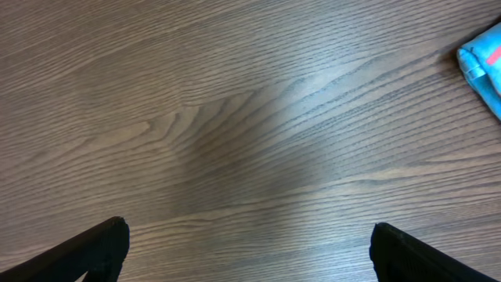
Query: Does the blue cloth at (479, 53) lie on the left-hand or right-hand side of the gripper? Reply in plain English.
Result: Right, I think.
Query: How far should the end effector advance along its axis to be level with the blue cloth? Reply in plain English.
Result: Still 170 mm.
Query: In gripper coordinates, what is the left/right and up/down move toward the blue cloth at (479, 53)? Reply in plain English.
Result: Go 207 mm to the right and 43 mm up.
